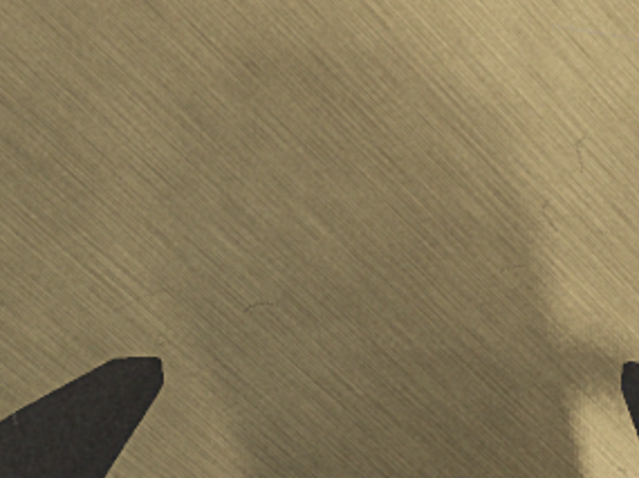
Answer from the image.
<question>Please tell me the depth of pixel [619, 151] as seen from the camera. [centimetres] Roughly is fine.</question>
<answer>13 cm</answer>
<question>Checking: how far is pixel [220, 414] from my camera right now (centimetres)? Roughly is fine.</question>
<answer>17 cm</answer>
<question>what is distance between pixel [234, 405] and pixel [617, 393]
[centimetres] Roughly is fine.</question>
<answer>8 cm</answer>
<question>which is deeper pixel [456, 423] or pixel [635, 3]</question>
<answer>Pixel [456, 423]</answer>
